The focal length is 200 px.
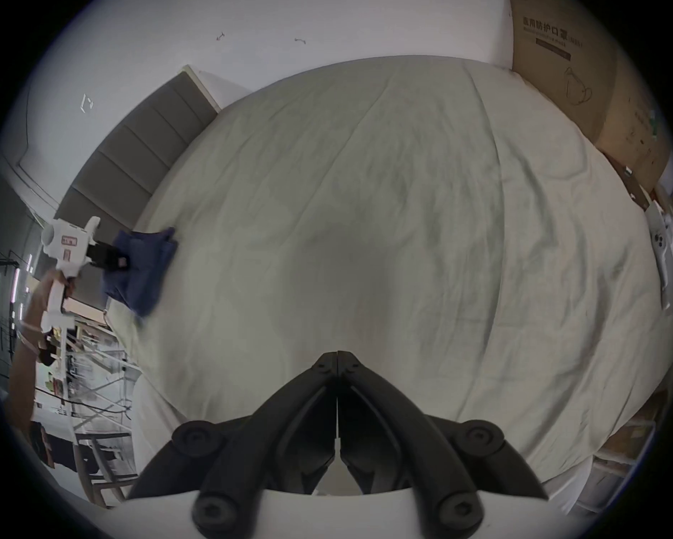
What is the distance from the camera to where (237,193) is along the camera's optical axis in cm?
29.7

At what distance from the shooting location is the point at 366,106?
1.015 ft

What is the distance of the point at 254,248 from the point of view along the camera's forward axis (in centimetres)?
23.5

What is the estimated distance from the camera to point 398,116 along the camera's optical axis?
0.27 metres

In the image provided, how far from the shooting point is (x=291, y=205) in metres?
0.25

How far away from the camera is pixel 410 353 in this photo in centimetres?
14.7

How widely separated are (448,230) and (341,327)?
138 mm

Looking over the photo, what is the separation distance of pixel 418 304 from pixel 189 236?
36.8 centimetres

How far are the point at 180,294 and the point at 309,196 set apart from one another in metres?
0.24

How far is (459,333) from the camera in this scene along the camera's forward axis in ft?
0.46

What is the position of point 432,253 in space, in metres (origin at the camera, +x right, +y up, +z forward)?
(0.089, 0.015, 0.173)

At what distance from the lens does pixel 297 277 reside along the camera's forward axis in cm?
20.3

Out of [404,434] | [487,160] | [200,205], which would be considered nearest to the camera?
[404,434]

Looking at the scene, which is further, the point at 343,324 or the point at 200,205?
the point at 200,205

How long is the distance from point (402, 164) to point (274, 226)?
177mm

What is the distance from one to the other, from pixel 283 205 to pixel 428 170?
187mm

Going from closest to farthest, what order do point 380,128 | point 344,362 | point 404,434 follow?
1. point 404,434
2. point 344,362
3. point 380,128

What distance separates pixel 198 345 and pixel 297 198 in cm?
22.7

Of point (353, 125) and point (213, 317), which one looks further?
point (353, 125)

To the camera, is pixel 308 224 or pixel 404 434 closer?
pixel 404 434

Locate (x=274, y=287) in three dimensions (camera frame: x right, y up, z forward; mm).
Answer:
(-65, -19, 206)

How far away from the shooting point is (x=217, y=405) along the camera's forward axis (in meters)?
0.17

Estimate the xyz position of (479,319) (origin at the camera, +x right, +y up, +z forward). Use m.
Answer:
(0.119, -0.042, 0.140)
